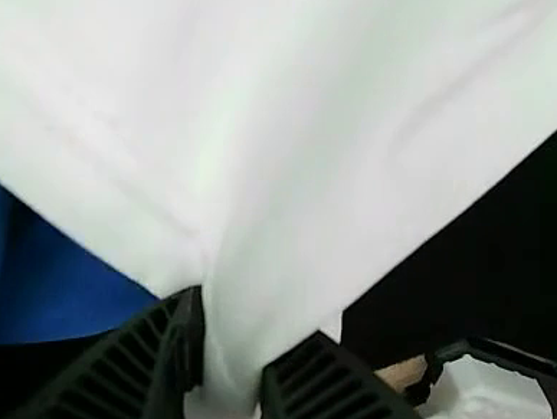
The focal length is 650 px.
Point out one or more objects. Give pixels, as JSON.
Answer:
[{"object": "white shirt", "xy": [292, 97]}]

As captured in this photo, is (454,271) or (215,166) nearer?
(215,166)

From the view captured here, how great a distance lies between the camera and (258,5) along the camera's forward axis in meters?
0.13

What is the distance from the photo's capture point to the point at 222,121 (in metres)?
0.14

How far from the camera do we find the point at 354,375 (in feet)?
0.33

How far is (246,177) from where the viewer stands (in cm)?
13.9

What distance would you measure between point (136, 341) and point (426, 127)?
77 millimetres

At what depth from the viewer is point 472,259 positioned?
19.6 centimetres

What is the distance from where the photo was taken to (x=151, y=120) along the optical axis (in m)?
0.13

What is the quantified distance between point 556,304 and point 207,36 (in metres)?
0.15

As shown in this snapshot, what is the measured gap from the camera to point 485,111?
14.4 centimetres

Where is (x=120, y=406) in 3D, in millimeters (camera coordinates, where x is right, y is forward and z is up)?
(-23, 96, -29)

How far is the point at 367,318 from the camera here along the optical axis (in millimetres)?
206

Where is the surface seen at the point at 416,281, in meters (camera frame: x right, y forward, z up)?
(0.042, 0.199, -0.022)

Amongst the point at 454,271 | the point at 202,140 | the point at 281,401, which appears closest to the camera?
the point at 281,401

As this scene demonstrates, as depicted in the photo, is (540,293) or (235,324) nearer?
(235,324)

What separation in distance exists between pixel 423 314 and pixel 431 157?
0.08 metres
